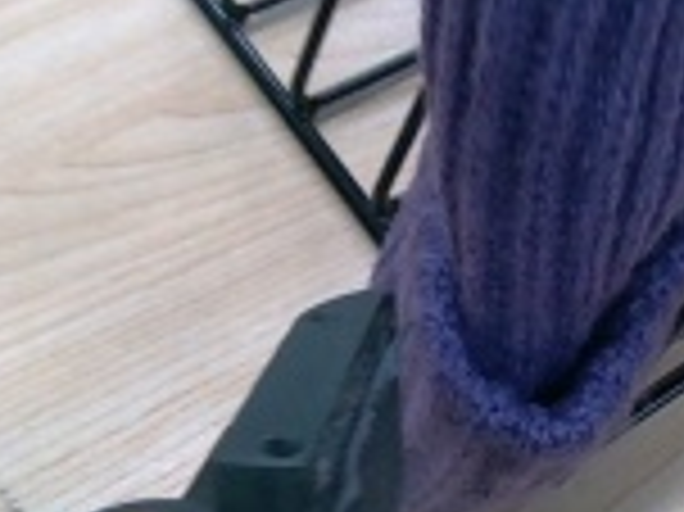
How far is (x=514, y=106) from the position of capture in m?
0.095

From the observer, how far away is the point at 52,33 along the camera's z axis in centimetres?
23.7

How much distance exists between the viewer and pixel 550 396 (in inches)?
4.73

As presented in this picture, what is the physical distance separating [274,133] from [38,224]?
50 millimetres

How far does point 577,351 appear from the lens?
0.387ft

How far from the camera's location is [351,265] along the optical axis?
0.199 m

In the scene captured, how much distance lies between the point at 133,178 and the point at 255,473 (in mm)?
150

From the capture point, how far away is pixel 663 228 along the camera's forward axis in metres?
0.115

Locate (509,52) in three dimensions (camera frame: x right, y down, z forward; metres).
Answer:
(0.016, -0.019, 0.092)

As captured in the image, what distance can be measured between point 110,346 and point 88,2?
9.0cm

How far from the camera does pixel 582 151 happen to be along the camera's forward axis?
9.7 centimetres

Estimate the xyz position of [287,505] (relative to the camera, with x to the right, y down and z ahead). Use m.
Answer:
(-0.004, 0.018, 0.071)

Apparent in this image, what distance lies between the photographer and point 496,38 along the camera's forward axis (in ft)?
0.301

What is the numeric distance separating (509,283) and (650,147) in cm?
2.2

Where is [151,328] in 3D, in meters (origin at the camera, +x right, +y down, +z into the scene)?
(-0.035, 0.014, 0.196)

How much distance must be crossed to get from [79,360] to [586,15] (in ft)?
0.439

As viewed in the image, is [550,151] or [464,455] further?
[464,455]

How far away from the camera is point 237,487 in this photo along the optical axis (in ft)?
0.238
